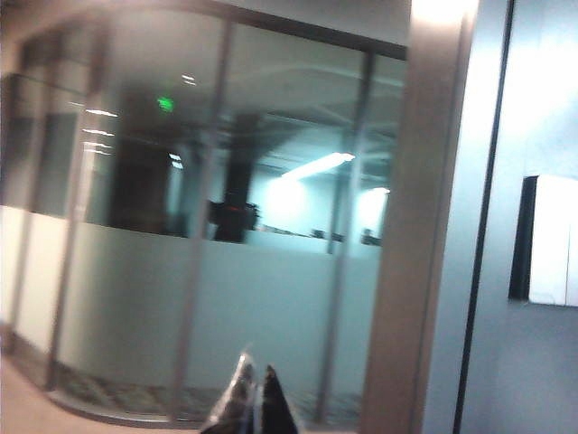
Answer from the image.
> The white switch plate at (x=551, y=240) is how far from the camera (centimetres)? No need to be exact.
That's 28 cm.
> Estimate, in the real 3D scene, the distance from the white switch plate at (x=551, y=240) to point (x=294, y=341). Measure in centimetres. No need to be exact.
199 cm or so.
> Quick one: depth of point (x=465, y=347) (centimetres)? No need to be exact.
That's 27 cm.
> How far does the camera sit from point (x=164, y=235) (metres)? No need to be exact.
Its depth is about 2.04 m.
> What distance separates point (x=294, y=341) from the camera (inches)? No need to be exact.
Maybe 85 in.
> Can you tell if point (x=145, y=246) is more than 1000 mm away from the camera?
yes
